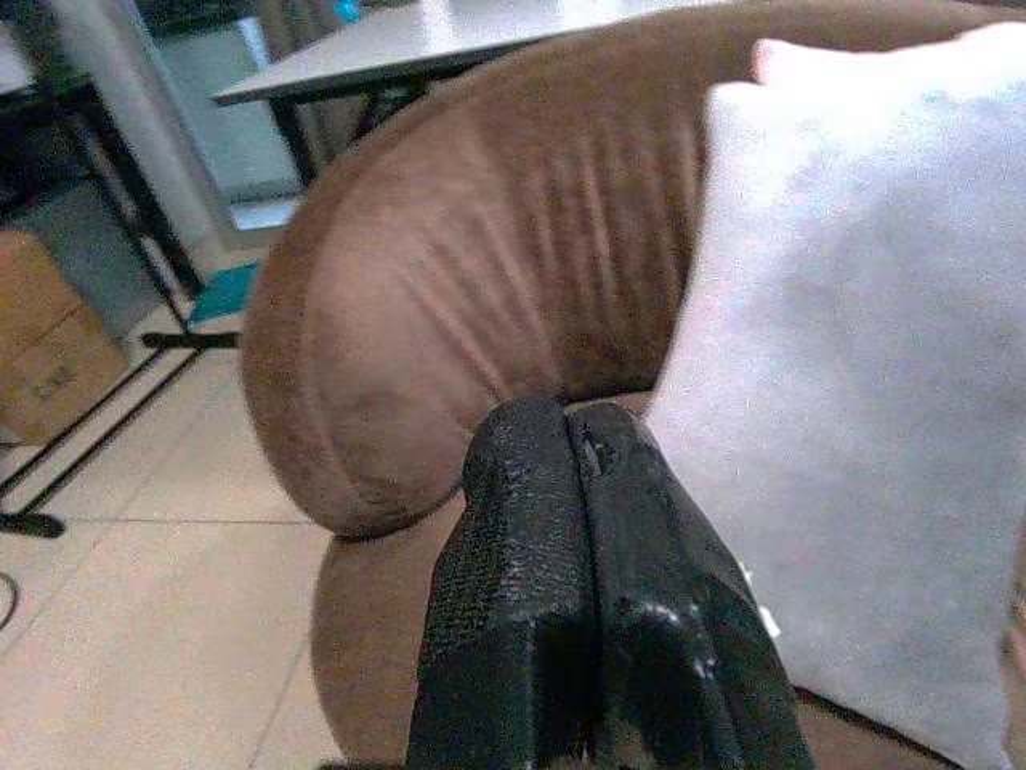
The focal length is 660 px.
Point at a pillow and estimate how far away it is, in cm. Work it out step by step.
Pixel: (839, 409)
Endpoints: (836, 82), (836, 701)
Apparent size = 701 - 82 = 619 px
Real size ~ 39.0 cm
Distance = focal length * real size / apparent size = 660 * 39.0 / 619 = 41.6 cm
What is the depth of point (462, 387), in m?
0.67
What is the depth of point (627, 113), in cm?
65.6
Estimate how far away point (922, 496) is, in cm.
36.8
